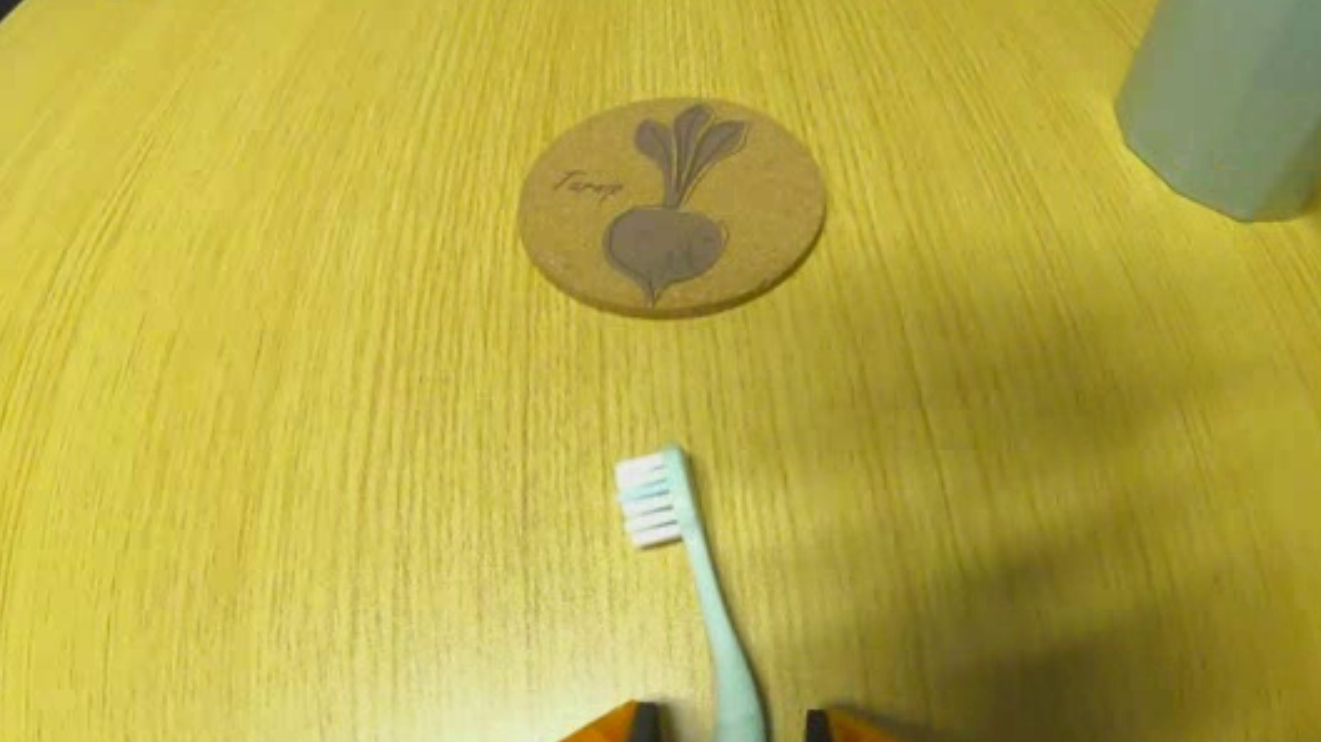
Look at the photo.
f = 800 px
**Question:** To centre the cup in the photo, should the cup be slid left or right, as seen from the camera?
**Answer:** Left

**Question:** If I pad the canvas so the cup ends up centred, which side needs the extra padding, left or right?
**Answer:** Right

